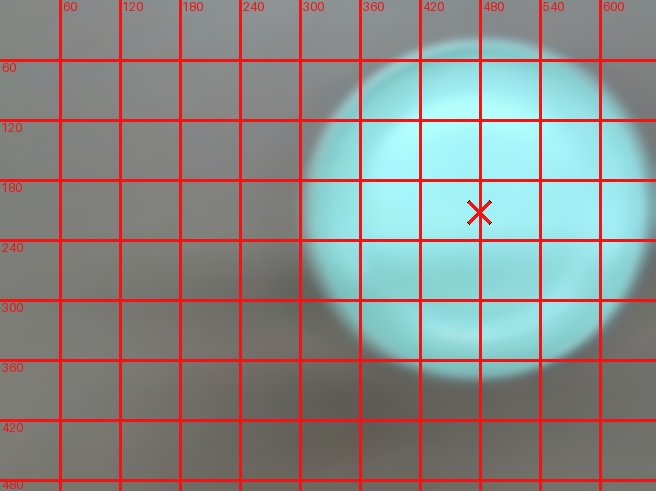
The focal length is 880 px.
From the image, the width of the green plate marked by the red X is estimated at 197 mm.
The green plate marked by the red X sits 521 mm from the camera.
